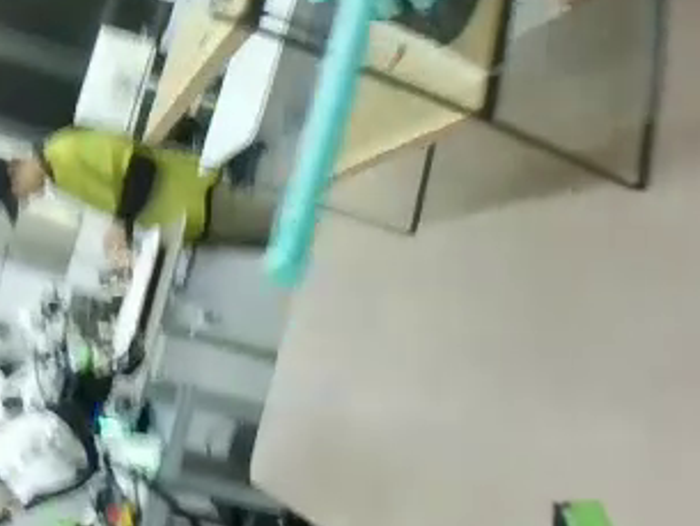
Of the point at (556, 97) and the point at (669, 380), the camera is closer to the point at (669, 380).
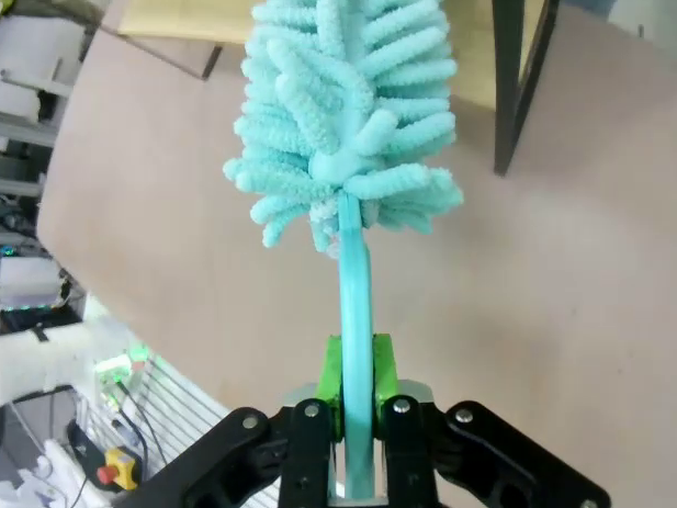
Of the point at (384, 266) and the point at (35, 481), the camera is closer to the point at (384, 266).
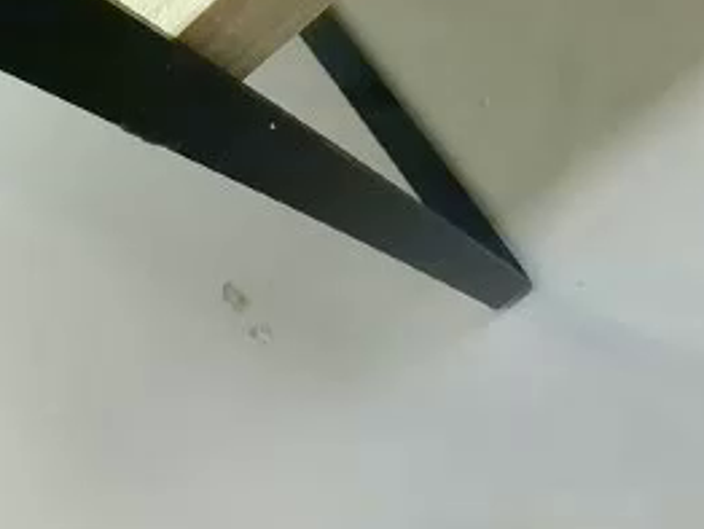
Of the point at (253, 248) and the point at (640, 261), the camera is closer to the point at (640, 261).
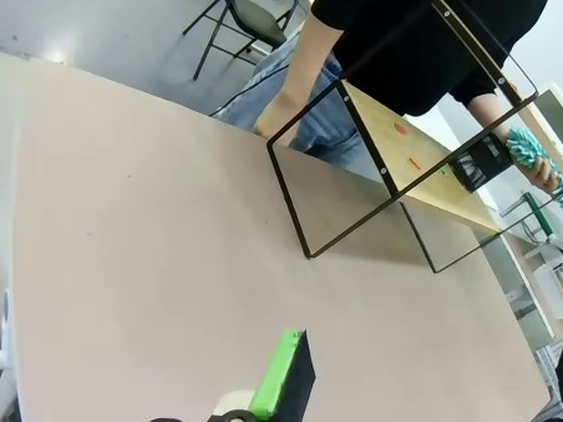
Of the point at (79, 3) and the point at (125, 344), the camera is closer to the point at (125, 344).
